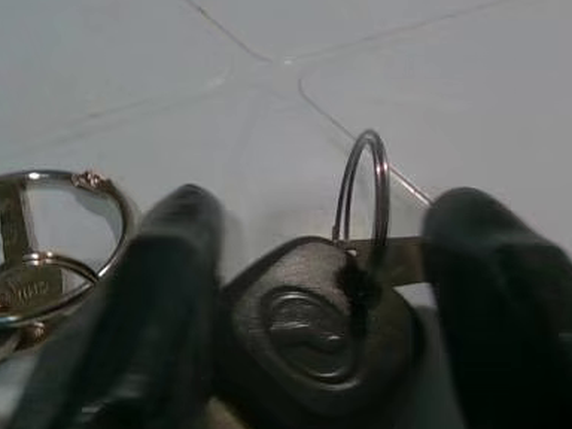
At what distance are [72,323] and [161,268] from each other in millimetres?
12

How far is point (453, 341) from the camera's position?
9.1 cm

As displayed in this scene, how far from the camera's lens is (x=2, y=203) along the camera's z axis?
12.0cm

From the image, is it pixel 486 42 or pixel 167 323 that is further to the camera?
pixel 486 42

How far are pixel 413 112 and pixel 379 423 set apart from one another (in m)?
0.080

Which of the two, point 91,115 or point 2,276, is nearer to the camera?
point 2,276

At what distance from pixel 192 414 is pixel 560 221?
89 millimetres

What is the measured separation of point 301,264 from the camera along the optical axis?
0.105 m

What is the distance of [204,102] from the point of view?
14.4 cm

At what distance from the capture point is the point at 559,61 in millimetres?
167

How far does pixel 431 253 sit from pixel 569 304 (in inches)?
1.20

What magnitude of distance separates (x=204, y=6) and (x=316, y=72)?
42mm

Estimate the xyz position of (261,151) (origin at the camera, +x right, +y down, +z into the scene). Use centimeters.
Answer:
(-0.6, -1.4, 13.5)

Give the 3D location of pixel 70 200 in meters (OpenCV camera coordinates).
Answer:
(-0.044, -0.003, 0.123)

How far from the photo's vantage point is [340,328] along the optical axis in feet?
0.313

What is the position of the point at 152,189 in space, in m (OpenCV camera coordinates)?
(-0.028, -0.005, 0.125)

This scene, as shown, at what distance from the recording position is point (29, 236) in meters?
0.116

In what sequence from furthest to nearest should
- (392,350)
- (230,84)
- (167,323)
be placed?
(230,84) > (392,350) > (167,323)

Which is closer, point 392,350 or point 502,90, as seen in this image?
point 392,350

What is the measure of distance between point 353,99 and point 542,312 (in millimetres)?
91

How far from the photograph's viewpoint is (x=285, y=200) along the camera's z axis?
126mm

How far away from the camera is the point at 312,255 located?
10.6 centimetres

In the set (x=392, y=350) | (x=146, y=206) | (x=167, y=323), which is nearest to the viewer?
(x=167, y=323)
